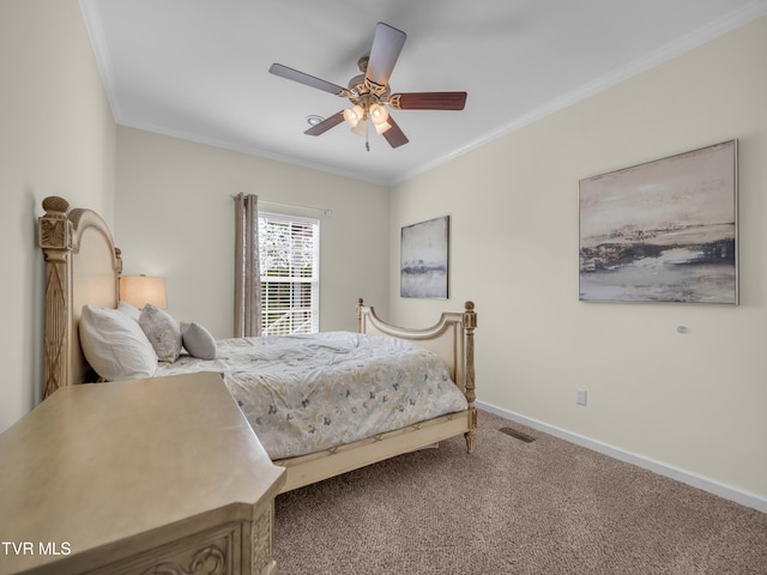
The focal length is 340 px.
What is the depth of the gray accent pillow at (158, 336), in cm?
201.8
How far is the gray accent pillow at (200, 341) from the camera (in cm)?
213.7
